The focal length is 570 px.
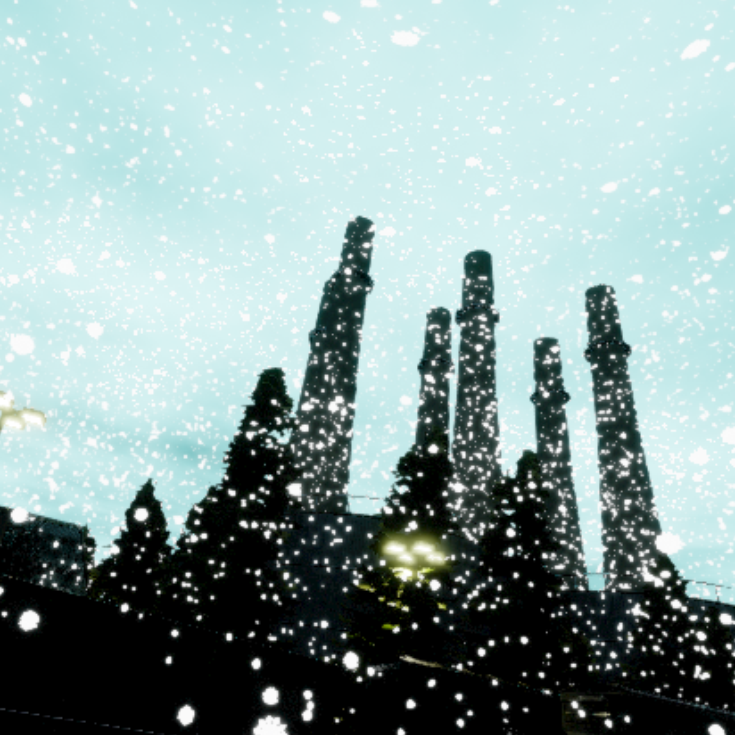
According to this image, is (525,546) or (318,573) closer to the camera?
(525,546)

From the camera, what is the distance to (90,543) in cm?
4377

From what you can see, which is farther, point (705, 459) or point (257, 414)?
point (257, 414)

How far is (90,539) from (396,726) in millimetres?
35507

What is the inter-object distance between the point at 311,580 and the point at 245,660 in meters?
16.1

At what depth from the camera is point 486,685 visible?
19.2 m

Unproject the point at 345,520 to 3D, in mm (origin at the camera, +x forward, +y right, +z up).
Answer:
(32889, -1515, -8897)

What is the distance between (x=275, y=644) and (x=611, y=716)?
18.5 m

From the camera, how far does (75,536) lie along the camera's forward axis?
31.1m

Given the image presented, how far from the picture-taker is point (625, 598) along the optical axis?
129ft

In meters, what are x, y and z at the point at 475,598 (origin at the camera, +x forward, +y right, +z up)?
(28.89, 5.05, -11.46)

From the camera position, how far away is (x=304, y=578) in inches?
1242

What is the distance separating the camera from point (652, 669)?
32.8 metres

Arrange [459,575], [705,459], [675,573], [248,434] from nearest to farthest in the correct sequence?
[705,459]
[248,434]
[459,575]
[675,573]

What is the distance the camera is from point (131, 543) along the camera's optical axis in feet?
74.2

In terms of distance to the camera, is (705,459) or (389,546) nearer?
(705,459)

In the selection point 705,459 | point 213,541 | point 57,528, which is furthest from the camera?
point 213,541

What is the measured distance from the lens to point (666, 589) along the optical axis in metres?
34.7

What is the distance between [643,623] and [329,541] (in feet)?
59.9

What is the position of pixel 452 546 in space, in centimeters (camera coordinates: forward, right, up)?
(3313, 452, -1027)

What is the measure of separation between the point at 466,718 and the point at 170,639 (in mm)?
9934

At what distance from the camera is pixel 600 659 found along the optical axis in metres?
38.2

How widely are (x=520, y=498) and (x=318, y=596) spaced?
17.6m
